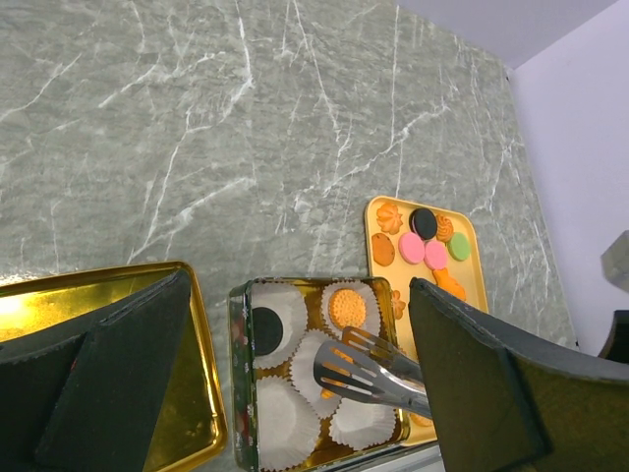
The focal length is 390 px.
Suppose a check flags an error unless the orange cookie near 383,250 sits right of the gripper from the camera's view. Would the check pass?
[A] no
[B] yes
B
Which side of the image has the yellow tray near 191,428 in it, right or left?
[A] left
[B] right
A
